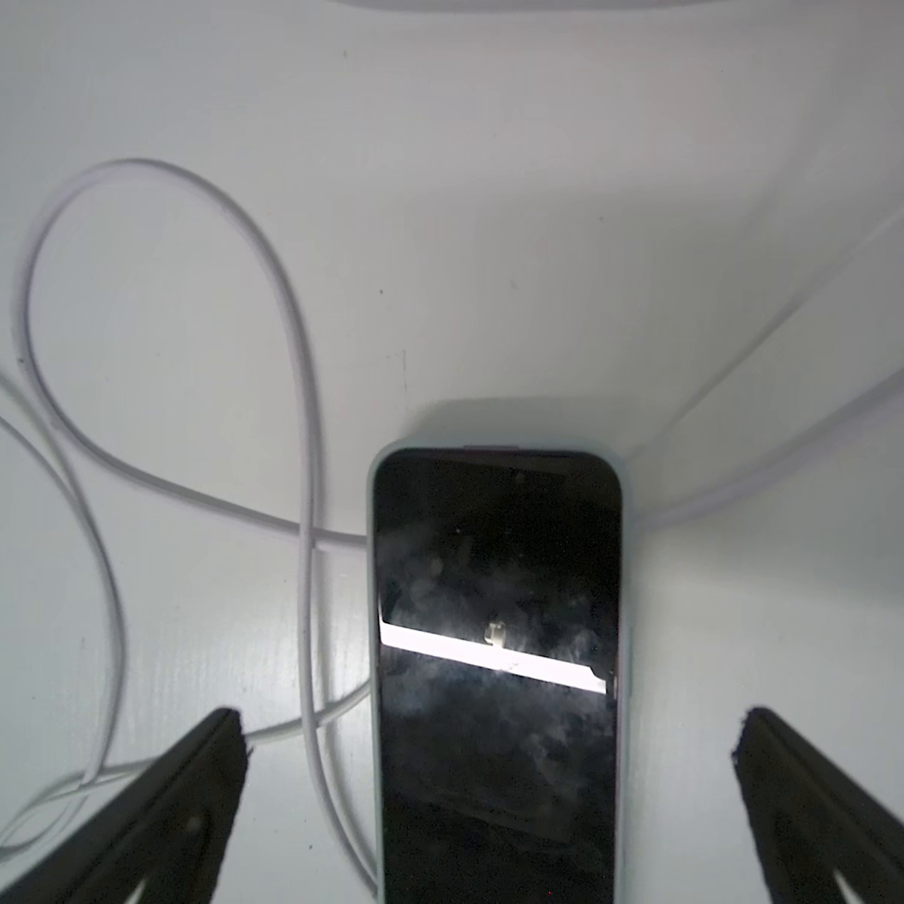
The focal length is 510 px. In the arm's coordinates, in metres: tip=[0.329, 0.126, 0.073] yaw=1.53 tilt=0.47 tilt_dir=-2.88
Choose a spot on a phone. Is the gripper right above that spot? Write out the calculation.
Phone: at (497, 529)
Spot straight below the gripper: (517, 637)
Error right in the picture ≈ -0.005 m
Error up in the picture ≈ 0.029 m
Picture right, in the arm's axes = (cos(yaw), sin(yaw)) = (cos(1.53), sin(1.53)) = (0.041, 0.999)
Picture up, in the arm's axes = (-sin(yaw), cos(yaw)) = (-0.999, 0.041)
Move = error right · picture right + error up · picture up = -0.005 · (0.041, 0.999) + 0.029 · (-0.999, 0.041) = (-0.029, -0.004) m
Goal = tip + move = (0.329, 0.126) + (-0.029, -0.004) = (0.300, 0.122) m
Distance to move = √((-0.029)² + (-0.004)²) = 0.029 m
Lined up (within 0.02 m)? 0.029 ≥ 0.02, so no
